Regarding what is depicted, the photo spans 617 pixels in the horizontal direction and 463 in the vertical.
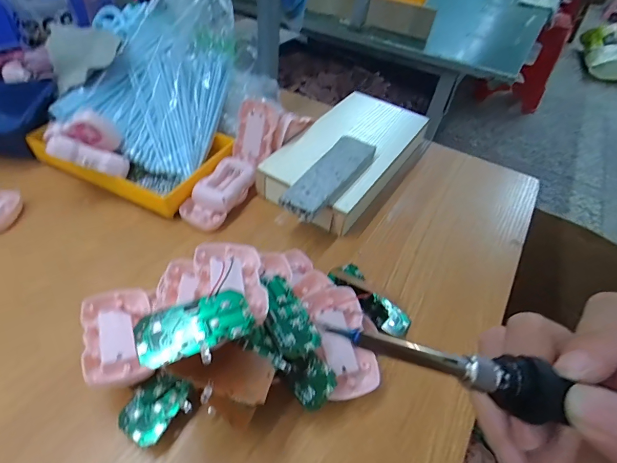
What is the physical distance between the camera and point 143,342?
22.0cm

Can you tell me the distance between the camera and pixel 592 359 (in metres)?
0.136

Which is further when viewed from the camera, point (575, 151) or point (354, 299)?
point (575, 151)

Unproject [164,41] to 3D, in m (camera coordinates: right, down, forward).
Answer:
(-0.204, -0.268, 0.499)

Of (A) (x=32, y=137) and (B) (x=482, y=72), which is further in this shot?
(B) (x=482, y=72)

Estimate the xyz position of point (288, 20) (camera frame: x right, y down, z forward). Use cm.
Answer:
(-3.4, -33.1, 56.7)

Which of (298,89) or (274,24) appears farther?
(298,89)

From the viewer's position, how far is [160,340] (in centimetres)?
22.1

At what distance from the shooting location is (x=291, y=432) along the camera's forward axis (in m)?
0.298

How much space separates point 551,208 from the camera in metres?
1.748

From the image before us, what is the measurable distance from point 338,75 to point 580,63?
4.382 ft

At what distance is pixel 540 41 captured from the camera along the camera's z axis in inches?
66.31

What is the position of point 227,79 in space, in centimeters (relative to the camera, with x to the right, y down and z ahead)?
(-12.1, -22.6, 53.2)

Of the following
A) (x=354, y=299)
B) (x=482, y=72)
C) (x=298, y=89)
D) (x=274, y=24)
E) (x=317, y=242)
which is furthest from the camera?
(x=298, y=89)

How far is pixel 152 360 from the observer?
0.213m

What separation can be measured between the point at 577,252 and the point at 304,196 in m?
0.795

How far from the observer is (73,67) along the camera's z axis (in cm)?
50.4

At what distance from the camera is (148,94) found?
0.478 meters

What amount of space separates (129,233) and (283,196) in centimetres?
18.8

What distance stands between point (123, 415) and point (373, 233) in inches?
12.60

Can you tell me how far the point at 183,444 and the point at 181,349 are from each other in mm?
116

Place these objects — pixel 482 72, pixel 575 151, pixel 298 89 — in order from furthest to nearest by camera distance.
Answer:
pixel 575 151
pixel 298 89
pixel 482 72

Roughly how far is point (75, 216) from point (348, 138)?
0.363 meters
